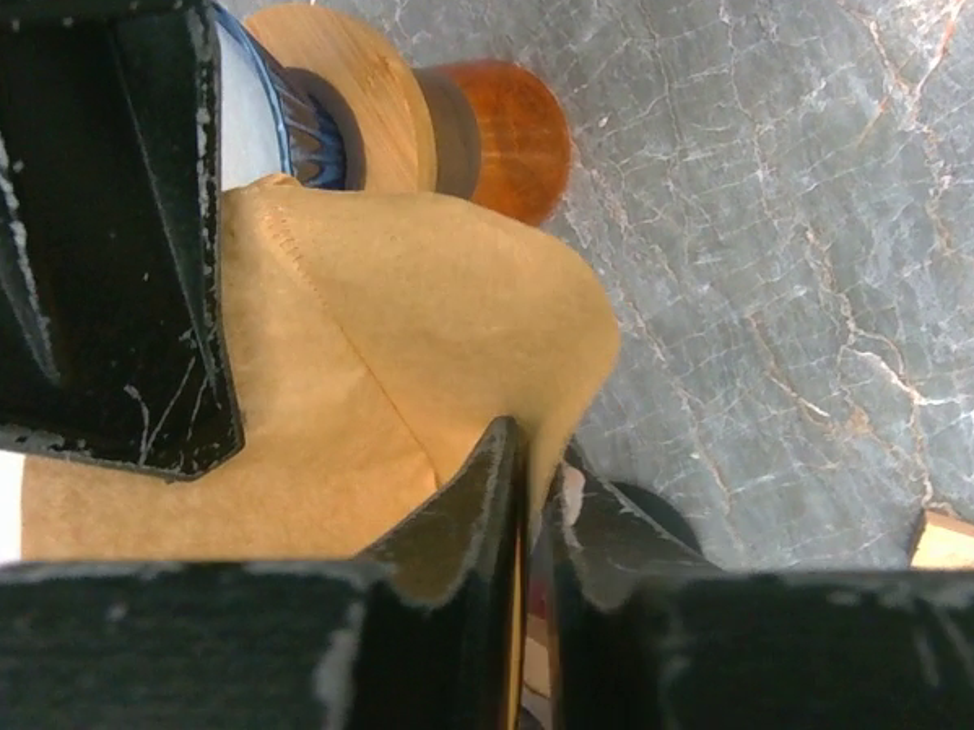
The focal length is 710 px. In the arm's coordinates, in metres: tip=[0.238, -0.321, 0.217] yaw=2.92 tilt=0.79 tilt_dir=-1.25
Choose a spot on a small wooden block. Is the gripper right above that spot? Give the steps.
Small wooden block: pixel (960, 547)
Spot straight below the gripper: (738, 293)
Offset right in the image ≈ 0.100 m
Offset up in the image ≈ -0.102 m
Image right, in the arm's axes = (cos(yaw), sin(yaw)) = (cos(2.92), sin(2.92)) = (-0.976, 0.220)
Image up, in the arm's axes = (-sin(yaw), cos(yaw)) = (-0.220, -0.976)
Move = offset right * image right + offset up * image up = 0.100 * (-0.976, 0.220) + (-0.102) * (-0.220, -0.976) = (-0.075, 0.122) m
New position = tip + move = (0.238, -0.321) + (-0.075, 0.122) = (0.163, -0.199) m
Length of the move = sqrt((-0.075)^2 + 0.122^2) = 0.143 m
Lined up (within 0.02 m)? 0.143 >= 0.02, so no
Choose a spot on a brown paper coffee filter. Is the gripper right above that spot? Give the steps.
Brown paper coffee filter: pixel (418, 316)
Spot straight below the gripper: (738, 293)
Offset right in the image ≈ -0.009 m
Offset up in the image ≈ 0.028 m, after correcting for the viewing angle (in raw pixels, the point is below the landing spot)
Image right, in the arm's axes = (cos(yaw), sin(yaw)) = (cos(2.92), sin(2.92)) = (-0.976, 0.220)
Image up, in the arm's axes = (-sin(yaw), cos(yaw)) = (-0.220, -0.976)
Move = offset right * image right + offset up * image up = -0.009 * (-0.976, 0.220) + 0.028 * (-0.220, -0.976) = (0.003, -0.029) m
New position = tip + move = (0.238, -0.321) + (0.003, -0.029) = (0.241, -0.350) m
Length of the move = sqrt(0.003^2 + (-0.029)^2) = 0.029 m
Lined up (within 0.02 m)? 0.029 >= 0.02, so no
